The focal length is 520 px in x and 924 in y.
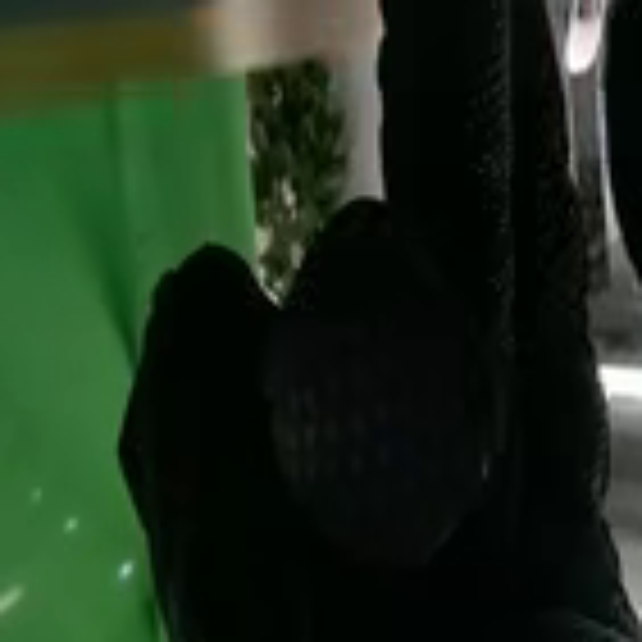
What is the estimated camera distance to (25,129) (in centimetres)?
118.3

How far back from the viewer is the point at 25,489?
1.175 meters

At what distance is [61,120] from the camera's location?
1.229 meters

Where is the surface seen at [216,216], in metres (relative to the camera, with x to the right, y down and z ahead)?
(-0.265, -0.154, 1.394)

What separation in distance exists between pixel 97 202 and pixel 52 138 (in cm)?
11.6

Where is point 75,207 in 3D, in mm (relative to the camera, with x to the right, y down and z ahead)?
(-545, -145, 1245)

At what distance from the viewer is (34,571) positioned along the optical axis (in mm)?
1185

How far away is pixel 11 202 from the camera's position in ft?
3.820

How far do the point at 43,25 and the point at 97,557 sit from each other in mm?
1146

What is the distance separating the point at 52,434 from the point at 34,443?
0.035 metres

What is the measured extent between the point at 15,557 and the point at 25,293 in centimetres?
30.8

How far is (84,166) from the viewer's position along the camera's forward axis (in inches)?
49.58

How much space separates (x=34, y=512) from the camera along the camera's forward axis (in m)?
1.186

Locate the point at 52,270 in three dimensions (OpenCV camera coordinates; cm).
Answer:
(-57.6, -6.2, 121.2)

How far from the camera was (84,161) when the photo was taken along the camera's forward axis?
1.260 m

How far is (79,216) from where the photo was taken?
4.100 ft
